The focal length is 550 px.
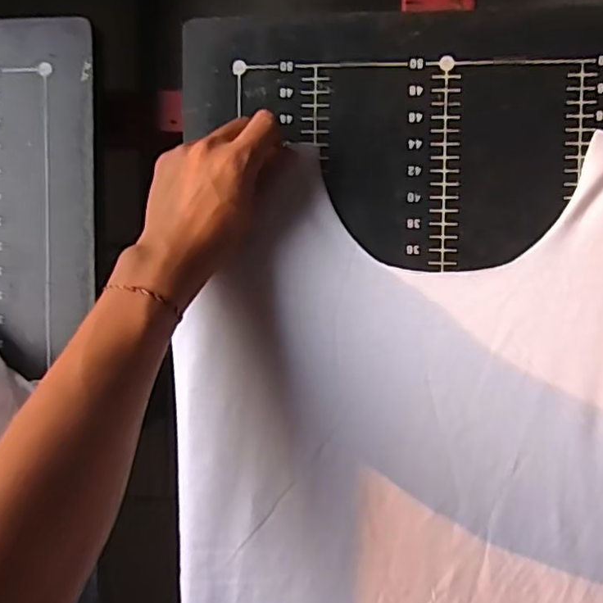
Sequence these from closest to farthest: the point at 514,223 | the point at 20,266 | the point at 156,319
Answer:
the point at 156,319
the point at 514,223
the point at 20,266

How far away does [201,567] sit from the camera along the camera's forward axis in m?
0.446

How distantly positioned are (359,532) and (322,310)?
179 mm

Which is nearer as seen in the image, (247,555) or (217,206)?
(217,206)

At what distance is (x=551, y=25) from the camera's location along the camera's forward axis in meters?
0.414

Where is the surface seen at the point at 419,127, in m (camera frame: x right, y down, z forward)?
(0.091, -0.133, 0.425)

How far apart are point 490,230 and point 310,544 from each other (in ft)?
0.934

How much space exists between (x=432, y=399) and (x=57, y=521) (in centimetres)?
26.4

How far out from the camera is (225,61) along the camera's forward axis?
0.448 m

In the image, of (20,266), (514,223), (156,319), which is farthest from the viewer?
(20,266)

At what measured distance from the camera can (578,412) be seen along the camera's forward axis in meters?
0.402

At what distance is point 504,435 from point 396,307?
12.9 centimetres

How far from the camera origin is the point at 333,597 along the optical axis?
43.7 cm

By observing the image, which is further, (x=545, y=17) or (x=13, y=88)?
(x=13, y=88)

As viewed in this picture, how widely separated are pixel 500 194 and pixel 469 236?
1.51 inches

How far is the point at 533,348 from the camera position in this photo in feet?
1.338

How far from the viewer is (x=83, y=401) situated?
321 mm

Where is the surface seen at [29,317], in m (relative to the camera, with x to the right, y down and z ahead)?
(-0.221, 0.014, 0.471)

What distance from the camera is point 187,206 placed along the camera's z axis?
385mm

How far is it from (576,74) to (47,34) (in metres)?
0.415

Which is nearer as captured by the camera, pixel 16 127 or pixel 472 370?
pixel 472 370

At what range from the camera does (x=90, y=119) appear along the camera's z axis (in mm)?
464

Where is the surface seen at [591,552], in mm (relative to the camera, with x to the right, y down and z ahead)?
(224, 193, 402)
